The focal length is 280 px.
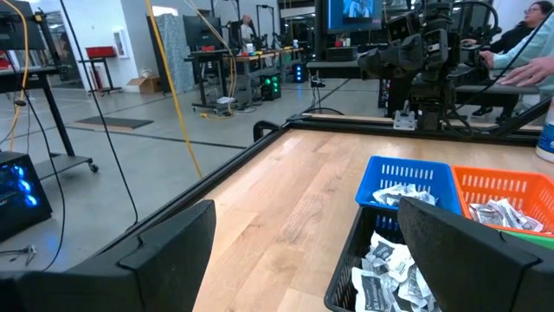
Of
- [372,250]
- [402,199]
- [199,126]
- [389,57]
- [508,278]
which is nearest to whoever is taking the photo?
[508,278]

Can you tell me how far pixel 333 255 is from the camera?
34.7 cm

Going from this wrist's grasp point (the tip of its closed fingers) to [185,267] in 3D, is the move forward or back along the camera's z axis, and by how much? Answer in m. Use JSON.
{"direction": "back", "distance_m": 0.029}

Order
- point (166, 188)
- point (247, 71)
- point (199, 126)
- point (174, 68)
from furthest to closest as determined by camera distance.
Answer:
point (174, 68) > point (247, 71) > point (199, 126) > point (166, 188)

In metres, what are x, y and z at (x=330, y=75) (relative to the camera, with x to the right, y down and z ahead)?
(0.198, -0.323, 1.089)

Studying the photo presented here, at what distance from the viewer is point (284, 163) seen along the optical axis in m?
0.608

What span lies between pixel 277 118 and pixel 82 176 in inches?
78.38

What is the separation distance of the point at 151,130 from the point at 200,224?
3373 mm

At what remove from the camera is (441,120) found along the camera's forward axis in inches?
26.66

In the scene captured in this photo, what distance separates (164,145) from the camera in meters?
2.753

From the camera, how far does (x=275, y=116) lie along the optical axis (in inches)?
131.71

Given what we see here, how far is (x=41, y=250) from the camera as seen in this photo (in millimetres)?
1475

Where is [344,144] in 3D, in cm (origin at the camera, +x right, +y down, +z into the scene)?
(15.9, -3.6, 69.1)

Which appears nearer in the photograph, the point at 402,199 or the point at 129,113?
the point at 402,199

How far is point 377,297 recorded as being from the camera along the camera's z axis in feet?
0.843

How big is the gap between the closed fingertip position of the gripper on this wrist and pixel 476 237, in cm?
5.6

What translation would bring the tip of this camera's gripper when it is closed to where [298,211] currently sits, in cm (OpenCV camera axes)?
(1.9, 6.2, 33.0)

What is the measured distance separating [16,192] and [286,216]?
199.3 cm

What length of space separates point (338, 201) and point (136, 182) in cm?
199.0

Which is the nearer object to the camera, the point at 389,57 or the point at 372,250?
the point at 372,250

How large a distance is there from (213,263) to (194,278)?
0.279 meters

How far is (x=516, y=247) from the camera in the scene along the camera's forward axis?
0.212 feet

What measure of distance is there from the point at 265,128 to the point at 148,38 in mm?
4770

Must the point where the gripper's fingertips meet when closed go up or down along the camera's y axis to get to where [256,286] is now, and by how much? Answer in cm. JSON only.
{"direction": "down", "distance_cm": 12.1}

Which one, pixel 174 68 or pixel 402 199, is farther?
pixel 174 68

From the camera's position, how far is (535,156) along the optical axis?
0.567 m

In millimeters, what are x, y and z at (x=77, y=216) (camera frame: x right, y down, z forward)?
(-1271, 360, 1745)
